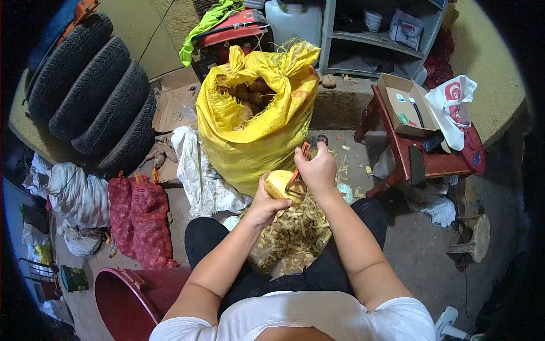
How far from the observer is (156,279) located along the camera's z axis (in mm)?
409

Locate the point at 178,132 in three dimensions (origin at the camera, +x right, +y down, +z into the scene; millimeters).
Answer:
(-433, -194, 732)

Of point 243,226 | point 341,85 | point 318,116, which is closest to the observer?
point 243,226

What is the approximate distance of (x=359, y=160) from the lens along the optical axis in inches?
36.62

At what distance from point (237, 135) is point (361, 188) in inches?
28.82

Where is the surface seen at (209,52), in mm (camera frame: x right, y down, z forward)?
(-286, -569, 641)

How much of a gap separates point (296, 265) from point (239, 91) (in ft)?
2.78

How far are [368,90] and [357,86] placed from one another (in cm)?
6.1

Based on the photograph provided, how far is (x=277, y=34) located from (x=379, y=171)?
2.854 ft

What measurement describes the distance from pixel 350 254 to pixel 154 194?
95.0 cm

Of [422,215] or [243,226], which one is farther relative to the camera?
[422,215]

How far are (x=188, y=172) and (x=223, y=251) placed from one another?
1.538ft

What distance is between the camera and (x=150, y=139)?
0.91 metres

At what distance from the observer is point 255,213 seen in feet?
1.14

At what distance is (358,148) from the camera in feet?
3.12

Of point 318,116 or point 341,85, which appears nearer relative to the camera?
point 341,85

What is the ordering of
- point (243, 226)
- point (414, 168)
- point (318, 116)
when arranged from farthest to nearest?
point (318, 116) > point (414, 168) > point (243, 226)

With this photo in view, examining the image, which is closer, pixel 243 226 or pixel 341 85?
pixel 243 226

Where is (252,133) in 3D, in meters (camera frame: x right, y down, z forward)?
(-0.050, -0.114, 0.496)

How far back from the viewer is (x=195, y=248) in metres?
0.40

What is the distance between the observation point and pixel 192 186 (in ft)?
2.28

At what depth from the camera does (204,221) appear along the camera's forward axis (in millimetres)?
454

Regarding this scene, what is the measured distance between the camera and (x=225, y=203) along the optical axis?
0.80 m
